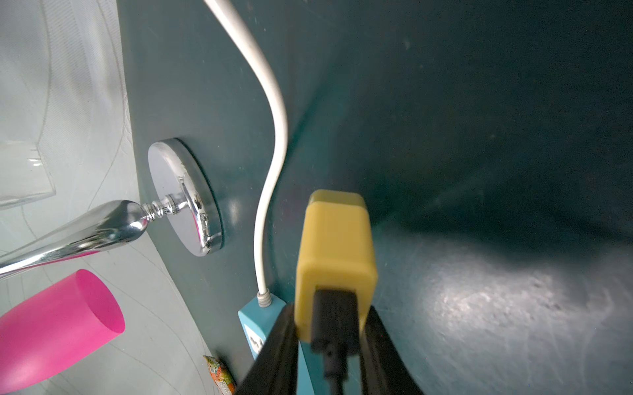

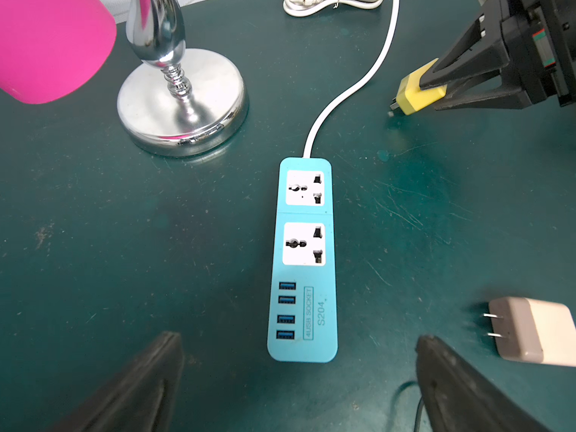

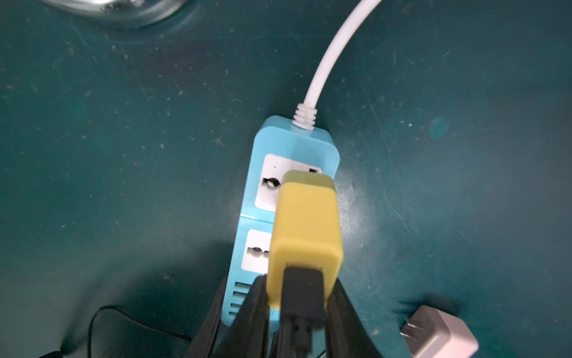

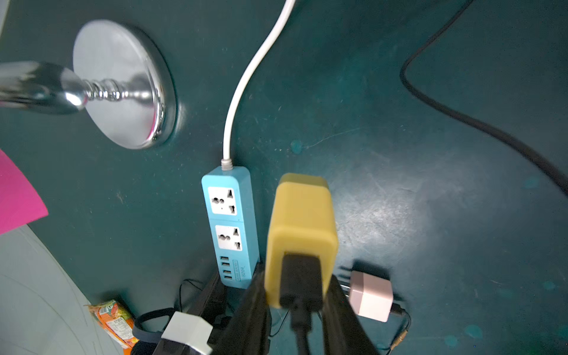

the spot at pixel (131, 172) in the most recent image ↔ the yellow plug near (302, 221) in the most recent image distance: 14.6in
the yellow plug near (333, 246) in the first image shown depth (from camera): 3.0in
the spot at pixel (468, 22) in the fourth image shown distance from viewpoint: 6.1in
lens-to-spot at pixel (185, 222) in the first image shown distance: 10.8in
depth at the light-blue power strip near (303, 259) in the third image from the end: 7.8in
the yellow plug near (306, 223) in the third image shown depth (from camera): 3.1in
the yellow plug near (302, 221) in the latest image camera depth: 3.0in
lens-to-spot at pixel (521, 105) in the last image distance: 6.2in
